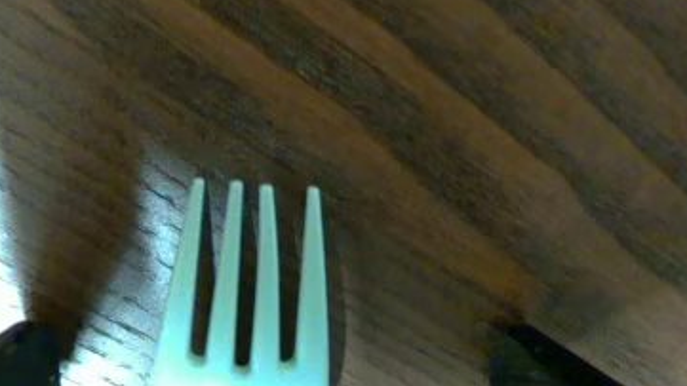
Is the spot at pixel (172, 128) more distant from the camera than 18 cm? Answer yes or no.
No
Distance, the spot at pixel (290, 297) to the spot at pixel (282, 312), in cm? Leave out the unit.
0.2
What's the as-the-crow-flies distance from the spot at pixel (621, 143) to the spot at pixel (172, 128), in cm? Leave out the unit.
5.8
